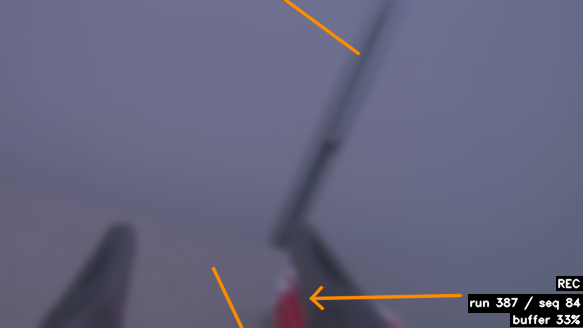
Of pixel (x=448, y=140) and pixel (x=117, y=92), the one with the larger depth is pixel (x=448, y=140).
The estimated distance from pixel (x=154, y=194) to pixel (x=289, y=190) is 28.4 cm.
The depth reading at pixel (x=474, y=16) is 83.0 cm.
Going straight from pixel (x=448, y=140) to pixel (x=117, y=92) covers 68.6 cm.
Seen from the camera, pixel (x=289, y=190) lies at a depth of 83.7 cm.
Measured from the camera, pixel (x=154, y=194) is 73.9 cm away.
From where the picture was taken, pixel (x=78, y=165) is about 67.5 cm away.
